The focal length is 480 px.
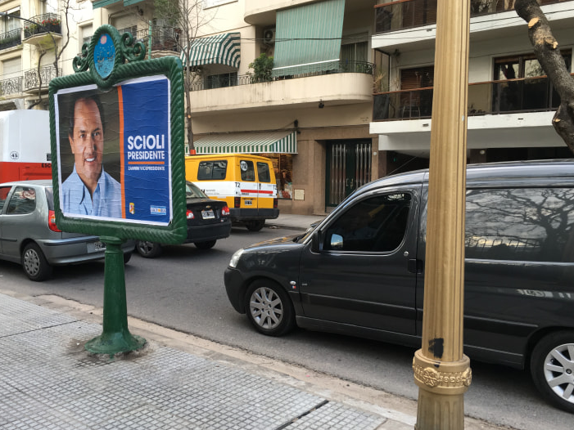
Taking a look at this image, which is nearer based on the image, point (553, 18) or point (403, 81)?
point (553, 18)

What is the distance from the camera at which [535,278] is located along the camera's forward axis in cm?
373

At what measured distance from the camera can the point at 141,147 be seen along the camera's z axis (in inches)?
166

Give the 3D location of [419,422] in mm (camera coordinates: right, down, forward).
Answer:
(655, 1025, 2396)

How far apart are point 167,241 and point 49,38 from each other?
1123 inches

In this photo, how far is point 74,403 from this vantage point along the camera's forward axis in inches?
137

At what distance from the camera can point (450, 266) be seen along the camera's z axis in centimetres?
223

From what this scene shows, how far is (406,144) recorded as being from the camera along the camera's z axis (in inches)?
689

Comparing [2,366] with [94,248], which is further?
[94,248]

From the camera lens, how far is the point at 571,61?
48.1ft

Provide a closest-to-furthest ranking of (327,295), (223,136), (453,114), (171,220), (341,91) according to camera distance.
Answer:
(453,114), (171,220), (327,295), (341,91), (223,136)

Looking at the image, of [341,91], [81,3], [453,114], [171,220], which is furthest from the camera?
[81,3]

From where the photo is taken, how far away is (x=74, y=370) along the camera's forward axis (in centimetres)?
408

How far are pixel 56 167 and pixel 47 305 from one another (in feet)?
7.51

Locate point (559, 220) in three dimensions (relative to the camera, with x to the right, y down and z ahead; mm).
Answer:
(2088, 41, 3719)

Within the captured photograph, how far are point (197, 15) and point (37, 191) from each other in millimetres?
17272

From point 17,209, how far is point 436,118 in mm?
7712

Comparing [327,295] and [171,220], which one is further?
[327,295]

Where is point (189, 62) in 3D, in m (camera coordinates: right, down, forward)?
(-4.28, -6.70, 21.09)

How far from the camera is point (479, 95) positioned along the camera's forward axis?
50.1 feet

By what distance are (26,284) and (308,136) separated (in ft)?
46.7

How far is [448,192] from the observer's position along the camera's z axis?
87.4 inches

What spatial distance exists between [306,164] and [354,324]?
52.3 feet
